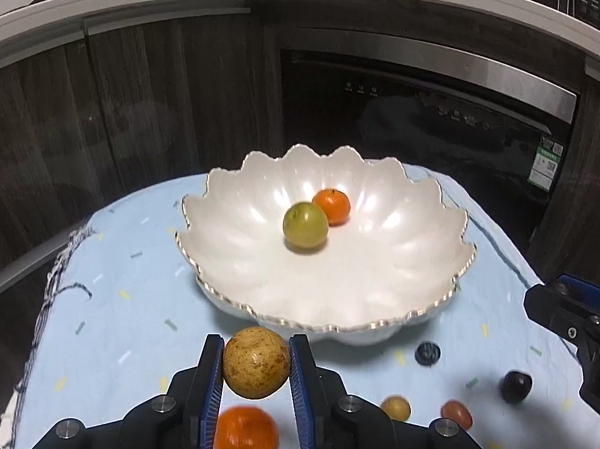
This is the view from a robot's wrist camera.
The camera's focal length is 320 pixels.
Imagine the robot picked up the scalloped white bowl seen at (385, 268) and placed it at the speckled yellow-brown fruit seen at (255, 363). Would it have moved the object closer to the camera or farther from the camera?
closer
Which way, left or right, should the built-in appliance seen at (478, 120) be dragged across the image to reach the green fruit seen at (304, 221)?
left
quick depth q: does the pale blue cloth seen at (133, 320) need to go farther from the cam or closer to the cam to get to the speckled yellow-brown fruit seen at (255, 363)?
closer
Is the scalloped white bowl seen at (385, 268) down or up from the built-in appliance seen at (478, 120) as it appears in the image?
down
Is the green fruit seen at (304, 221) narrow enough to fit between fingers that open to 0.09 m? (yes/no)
yes
